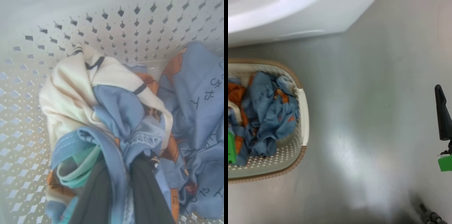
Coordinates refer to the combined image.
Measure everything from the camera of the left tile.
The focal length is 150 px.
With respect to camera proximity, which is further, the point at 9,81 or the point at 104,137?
the point at 9,81

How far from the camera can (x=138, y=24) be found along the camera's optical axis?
4.46 inches

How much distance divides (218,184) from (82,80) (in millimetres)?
155

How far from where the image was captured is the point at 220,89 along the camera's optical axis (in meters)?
0.118

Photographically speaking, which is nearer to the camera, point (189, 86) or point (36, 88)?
point (189, 86)

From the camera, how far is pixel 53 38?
4.60 inches

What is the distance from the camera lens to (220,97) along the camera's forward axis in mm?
119

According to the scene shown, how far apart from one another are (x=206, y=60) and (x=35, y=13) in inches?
5.26

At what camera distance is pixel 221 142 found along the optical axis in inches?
5.21

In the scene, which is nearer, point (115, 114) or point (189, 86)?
point (115, 114)

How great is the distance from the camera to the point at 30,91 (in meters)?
0.169

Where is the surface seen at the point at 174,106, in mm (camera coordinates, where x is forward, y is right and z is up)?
(151, 63, 6)

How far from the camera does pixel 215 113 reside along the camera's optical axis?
0.414 ft

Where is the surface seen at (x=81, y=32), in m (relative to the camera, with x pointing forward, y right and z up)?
(0.115, -0.023, 0.060)

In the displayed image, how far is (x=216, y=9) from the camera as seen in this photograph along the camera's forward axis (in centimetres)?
9.7

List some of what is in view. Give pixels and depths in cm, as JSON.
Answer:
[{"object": "clothes", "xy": [207, 109], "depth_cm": 12.5}]

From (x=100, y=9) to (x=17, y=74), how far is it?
94 mm

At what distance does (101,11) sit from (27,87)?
110 millimetres
